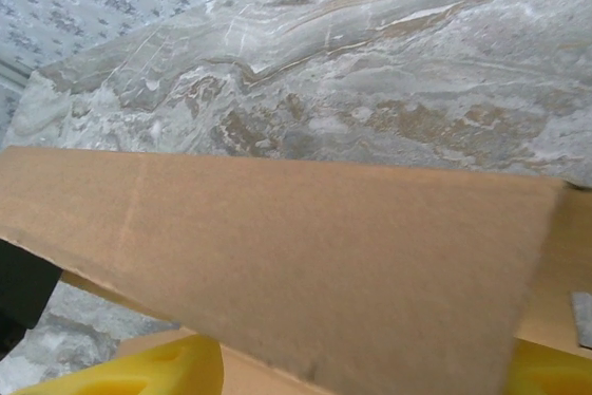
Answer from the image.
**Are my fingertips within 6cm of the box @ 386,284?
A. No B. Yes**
B.

